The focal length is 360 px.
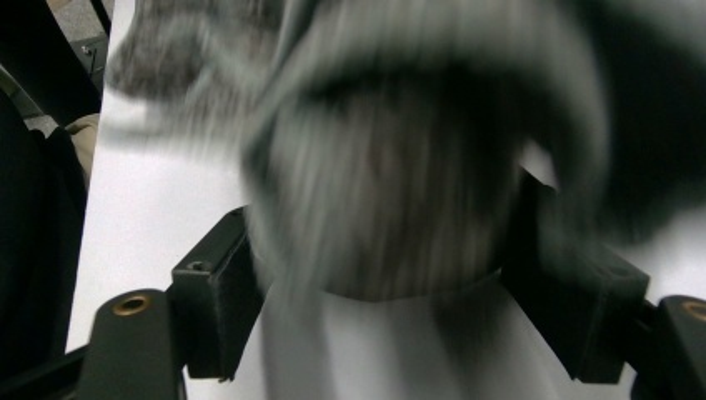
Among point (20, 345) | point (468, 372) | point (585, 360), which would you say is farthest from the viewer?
point (20, 345)

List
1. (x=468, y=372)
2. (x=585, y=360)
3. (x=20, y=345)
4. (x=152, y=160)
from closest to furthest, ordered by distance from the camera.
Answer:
(x=585, y=360) → (x=468, y=372) → (x=152, y=160) → (x=20, y=345)

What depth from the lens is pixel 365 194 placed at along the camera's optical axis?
85mm

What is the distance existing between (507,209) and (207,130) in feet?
0.366

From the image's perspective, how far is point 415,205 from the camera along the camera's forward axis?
90mm

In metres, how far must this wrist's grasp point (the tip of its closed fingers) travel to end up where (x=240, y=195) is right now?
0.050

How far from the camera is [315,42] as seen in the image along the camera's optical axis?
0.072m

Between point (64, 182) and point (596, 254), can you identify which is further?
point (64, 182)

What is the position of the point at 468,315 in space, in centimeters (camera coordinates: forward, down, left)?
(9.6, 3.1, -3.1)

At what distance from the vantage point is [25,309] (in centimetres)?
17.1

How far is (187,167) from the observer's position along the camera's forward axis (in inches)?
5.19

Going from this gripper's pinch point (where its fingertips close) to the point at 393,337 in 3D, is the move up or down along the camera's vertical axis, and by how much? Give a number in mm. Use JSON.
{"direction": "down", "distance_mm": 32}

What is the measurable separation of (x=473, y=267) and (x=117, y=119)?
0.479 feet

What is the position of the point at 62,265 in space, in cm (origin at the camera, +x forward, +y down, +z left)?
(19.3, 3.6, 15.6)

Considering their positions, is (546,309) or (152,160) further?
(152,160)

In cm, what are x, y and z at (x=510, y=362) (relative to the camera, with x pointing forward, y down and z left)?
(9.6, 4.4, -4.2)

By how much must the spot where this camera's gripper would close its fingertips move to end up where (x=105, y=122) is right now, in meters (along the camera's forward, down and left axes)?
(0.033, -0.038, 0.108)

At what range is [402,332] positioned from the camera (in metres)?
0.101

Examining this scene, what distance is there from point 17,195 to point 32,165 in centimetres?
2.8

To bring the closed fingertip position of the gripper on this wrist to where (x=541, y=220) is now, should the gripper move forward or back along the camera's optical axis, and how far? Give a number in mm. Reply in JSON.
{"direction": "back", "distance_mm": 32}

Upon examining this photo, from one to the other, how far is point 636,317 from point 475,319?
3.5cm

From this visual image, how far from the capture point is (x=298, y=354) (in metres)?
0.100

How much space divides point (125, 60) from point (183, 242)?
97mm

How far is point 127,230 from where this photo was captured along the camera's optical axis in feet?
0.399

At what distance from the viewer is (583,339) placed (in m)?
0.068

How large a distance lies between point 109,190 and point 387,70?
0.112 meters
